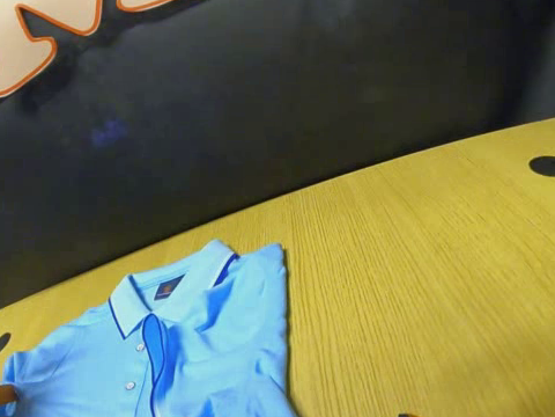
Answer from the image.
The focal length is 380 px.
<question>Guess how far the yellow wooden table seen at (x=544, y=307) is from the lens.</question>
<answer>Approximately 20.2 cm.</answer>
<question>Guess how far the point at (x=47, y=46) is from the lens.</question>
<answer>Approximately 36.0 cm.</answer>
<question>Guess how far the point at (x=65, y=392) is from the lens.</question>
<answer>Approximately 29.4 cm.</answer>
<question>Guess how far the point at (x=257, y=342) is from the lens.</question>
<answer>Approximately 26.7 cm.</answer>
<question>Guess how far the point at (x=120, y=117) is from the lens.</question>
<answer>Approximately 42.9 cm.</answer>
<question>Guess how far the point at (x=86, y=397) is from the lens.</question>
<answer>Approximately 27.6 cm.</answer>
